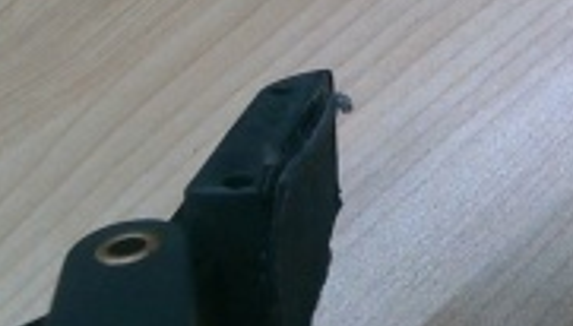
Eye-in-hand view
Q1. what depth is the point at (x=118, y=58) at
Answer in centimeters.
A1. 18.4 cm

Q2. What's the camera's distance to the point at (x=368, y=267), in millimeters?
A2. 135 mm

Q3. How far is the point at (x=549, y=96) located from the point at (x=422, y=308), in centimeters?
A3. 5.2 cm

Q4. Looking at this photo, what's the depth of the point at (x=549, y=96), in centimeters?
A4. 13.9 cm

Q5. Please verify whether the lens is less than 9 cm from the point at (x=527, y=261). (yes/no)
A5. no

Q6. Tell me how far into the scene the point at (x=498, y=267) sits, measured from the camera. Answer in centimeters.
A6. 12.6 cm

